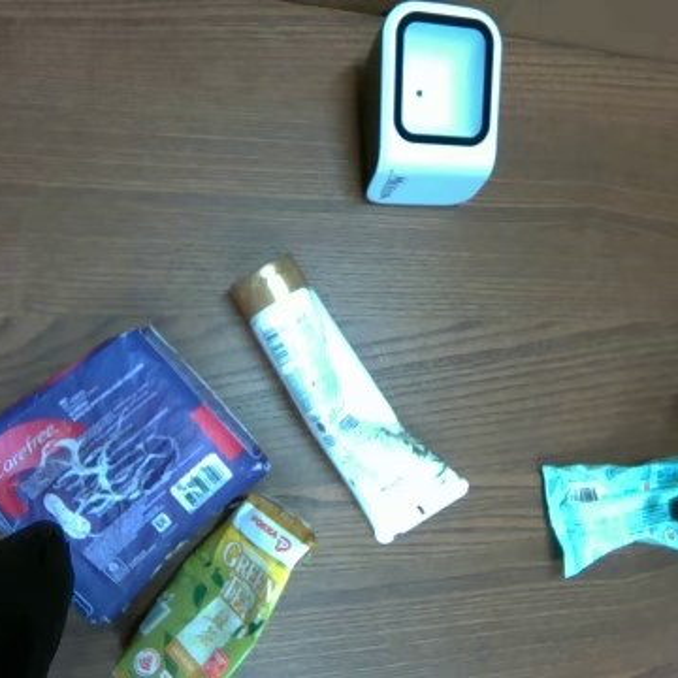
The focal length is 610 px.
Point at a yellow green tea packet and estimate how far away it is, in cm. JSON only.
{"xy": [204, 622], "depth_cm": 36.2}
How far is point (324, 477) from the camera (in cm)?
43.8
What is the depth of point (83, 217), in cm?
41.6
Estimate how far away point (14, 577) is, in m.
0.077
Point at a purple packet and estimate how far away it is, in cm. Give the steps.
Pixel: (117, 454)
Endpoints: (38, 390), (183, 541)
Apparent size = √((183 - 38)² + (541 - 390)²) = 209 px
Actual size ≈ 11.9 cm
Distance from the camera = focal length · actual size / apparent size = 610 · 11.9 / 209 = 34.7 cm
